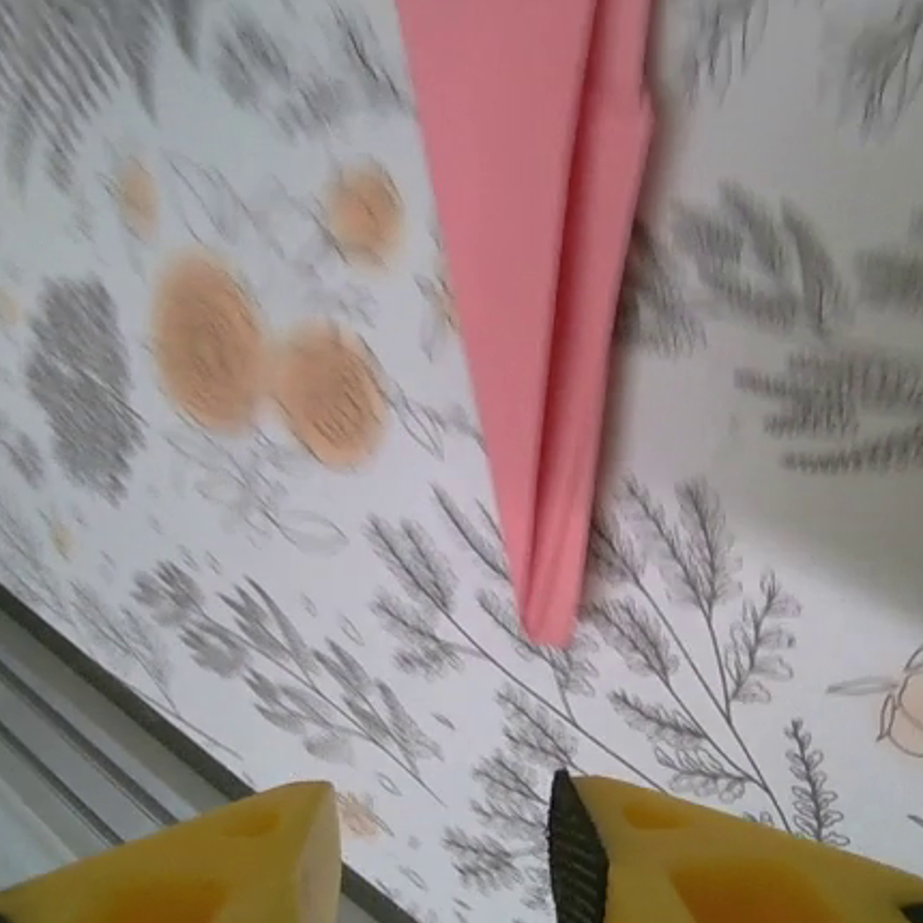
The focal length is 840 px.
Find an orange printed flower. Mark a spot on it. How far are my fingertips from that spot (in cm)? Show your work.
Where the fingertips would meet: at (450, 814), depth ≈ 9.3 cm
Orange printed flower: at (207, 335), depth ≈ 19.8 cm
Forward = object depth − fingertip depth = 19.8 − 9.3 = 10.5 cm
Right of the fingertips ≈ -5.6 cm
Down from the fingertips ≈ -7.3 cm
Total distance = √(forward² + right² + down²) = √(10.5² + (-5.6)² + (-7.3)²) = 14.0 cm
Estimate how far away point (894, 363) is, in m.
0.111
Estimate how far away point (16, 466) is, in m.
0.271
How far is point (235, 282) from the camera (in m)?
0.187
